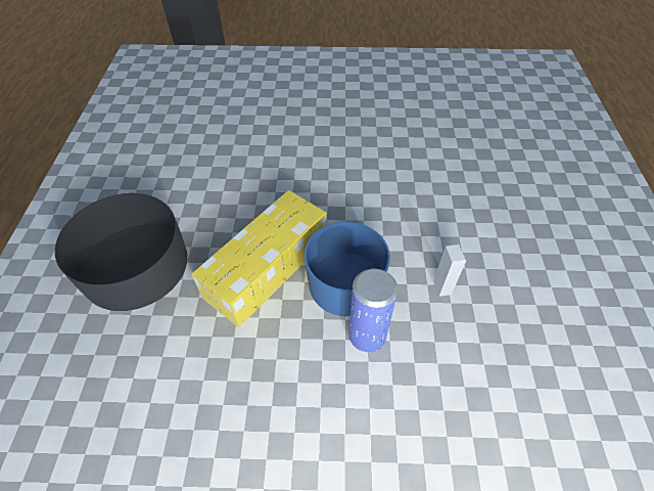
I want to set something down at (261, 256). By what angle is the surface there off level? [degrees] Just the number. 0
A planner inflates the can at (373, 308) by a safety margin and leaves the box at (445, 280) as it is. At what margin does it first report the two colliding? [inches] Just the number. 4.0
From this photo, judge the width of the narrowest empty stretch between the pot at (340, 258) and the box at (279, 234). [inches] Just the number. 0.6
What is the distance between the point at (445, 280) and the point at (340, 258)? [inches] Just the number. 6.4
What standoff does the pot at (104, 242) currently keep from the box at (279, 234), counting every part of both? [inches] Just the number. 1.9
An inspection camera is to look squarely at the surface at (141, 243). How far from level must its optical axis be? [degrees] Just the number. 90
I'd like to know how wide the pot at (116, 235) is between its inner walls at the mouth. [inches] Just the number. 6.5
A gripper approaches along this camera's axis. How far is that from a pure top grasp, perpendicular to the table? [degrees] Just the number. 37
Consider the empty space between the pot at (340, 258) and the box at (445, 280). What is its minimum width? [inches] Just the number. 3.0
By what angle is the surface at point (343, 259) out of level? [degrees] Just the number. 0
